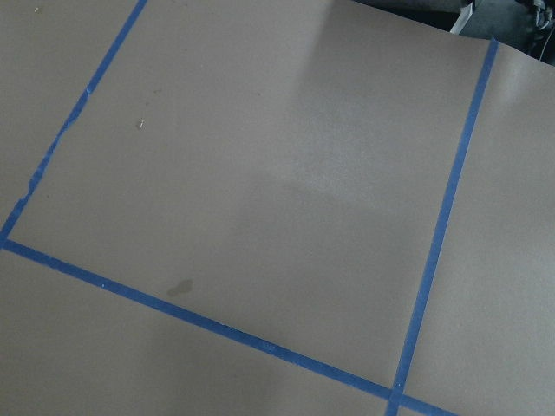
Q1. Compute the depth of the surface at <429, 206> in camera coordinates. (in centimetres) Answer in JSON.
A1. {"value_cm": 41.1}

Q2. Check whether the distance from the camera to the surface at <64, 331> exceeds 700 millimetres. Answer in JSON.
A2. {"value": false}

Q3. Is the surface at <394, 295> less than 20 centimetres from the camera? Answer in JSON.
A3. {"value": false}

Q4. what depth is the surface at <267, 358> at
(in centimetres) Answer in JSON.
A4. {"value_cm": 36.6}

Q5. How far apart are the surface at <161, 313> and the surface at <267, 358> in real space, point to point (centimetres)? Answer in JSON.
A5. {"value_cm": 10.7}

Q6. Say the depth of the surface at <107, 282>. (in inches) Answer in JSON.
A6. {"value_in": 15.0}

